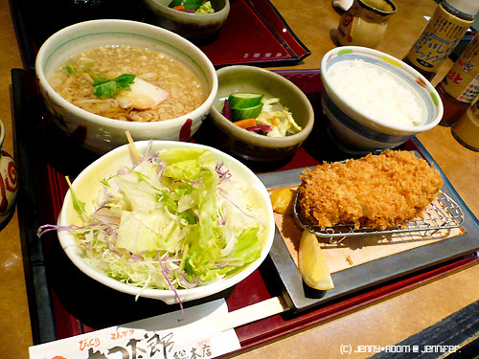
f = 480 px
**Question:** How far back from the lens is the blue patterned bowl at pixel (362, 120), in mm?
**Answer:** The blue patterned bowl at pixel (362, 120) sits about 442mm away.

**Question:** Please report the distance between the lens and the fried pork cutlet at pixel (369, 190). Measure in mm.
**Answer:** Roughly 402mm from the viewpoint.

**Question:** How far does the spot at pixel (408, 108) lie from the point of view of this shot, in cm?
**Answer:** 49.4cm.

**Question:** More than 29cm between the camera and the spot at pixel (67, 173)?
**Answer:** Yes

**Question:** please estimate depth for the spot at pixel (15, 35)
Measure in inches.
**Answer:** 18.6in from the camera.

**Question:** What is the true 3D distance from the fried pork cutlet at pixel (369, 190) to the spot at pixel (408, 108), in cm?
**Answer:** approx 14.0cm

